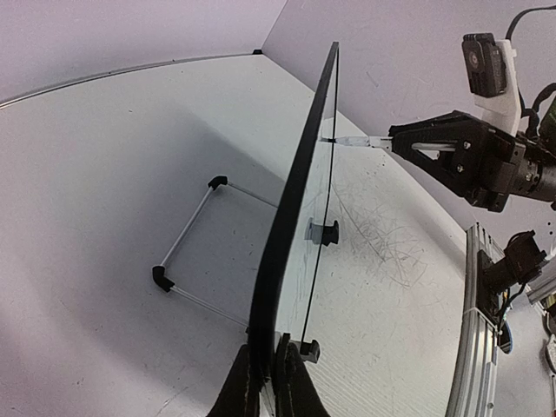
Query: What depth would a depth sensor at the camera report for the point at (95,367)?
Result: ~180 mm.
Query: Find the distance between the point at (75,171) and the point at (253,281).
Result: ~232 mm.
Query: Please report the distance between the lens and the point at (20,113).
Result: ~285 mm.
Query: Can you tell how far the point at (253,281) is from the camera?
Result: ~300 mm.
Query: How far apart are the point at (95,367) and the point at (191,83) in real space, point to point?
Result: ~465 mm.
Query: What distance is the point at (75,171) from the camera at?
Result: ~280 mm.
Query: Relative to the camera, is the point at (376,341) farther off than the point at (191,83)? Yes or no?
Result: No.
